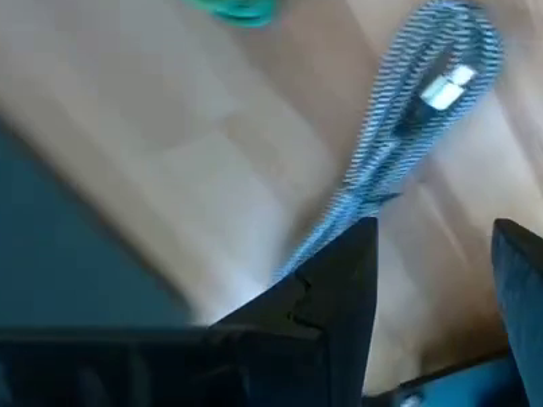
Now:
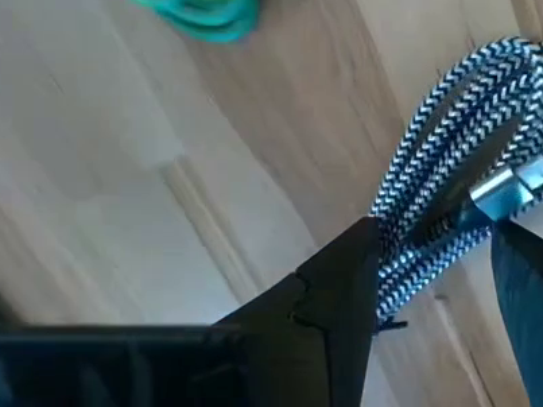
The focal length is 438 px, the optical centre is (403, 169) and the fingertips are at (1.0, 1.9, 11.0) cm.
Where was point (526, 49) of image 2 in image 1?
[451, 3]
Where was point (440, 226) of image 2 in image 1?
[406, 122]
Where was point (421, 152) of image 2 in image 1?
[392, 80]
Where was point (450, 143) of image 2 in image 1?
[410, 70]
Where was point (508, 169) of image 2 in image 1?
[444, 77]
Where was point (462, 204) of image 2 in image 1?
[417, 104]
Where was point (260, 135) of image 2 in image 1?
[286, 85]
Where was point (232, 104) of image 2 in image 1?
[265, 68]
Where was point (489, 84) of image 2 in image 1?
[430, 29]
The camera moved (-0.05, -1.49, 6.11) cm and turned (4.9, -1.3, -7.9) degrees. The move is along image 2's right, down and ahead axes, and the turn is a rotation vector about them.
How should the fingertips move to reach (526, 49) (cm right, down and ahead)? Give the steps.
Same point in image 1: (451, 3)
Lens distortion: small
Without the rotation = (451, 3) rotated by (-4.9, 1.3, 7.9) degrees = (479, 53)
Shift in x = 479 − 526 = -47 px
Pixels from centre = 479 − 403 = 76 px
Depth = (focal length × move right − pixels from centre × move ahead) / shift = (438 × (-0.05) − 76 × 6.11) / (-47) = (-21.9 − 464.36) / (-47) = -486.26 / (-47) = 10.3 cm
Right of the camera = (x − centre x) × depth / focal length = (526 − 403) × 10.3 / 438 = 2.9 cm
Down from the camera = (y − centre y) × depth / focal length = (49 − 169) × 10.3 / 438 = -2.8 cm
From the fingertips = (right, down, depth) − fingertips = (2.9, -2.8, 10.3) − (1.0, 1.9, 11.0) = (1.9, -4.7, -0.7) cm
Between the fingers? no
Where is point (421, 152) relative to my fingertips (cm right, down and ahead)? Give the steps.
Same point in image 1: (392, 80)
Lens distortion: small
Without the rotation = (392, 80) rotated by (-4.9, 1.3, 7.9) degrees = (412, 118)
Shift in y = 118 − 152 = -34 px
Pixels from centre = 118 − 169 = -51 px
Depth = (focal length × move down − pixels from centre × move ahead) / shift = (438 × (-1.49) − (-51) × 6.11) / (-34) = (-652.62 − (-311.61)) / (-34) = -341.01 / (-34) = 10.0 cm
Right of the camera = (x − centre x) × depth / focal length = (421 − 403) × 10.0 / 438 = 0.4 cm
Down from the camera = (y − centre y) × depth / focal length = (152 − 169) × 10.0 / 438 = -0.4 cm
From the fingertips = (right, down, depth) − fingertips = (0.4, -0.4, 10.0) − (1.0, 1.9, 11.0) = (-0.6, -2.3, -1.0) cm
Between the fingers? no
